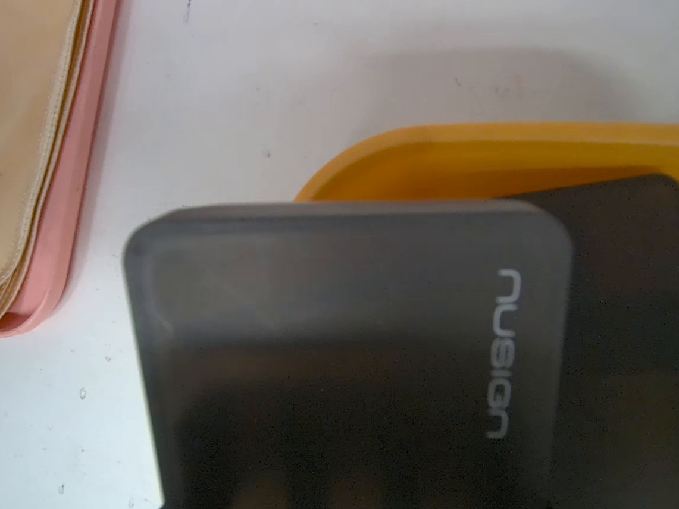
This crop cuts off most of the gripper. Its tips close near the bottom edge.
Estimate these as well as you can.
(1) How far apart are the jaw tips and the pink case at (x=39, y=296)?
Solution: The gap between the jaw tips and the pink case is about 20.6 centimetres.
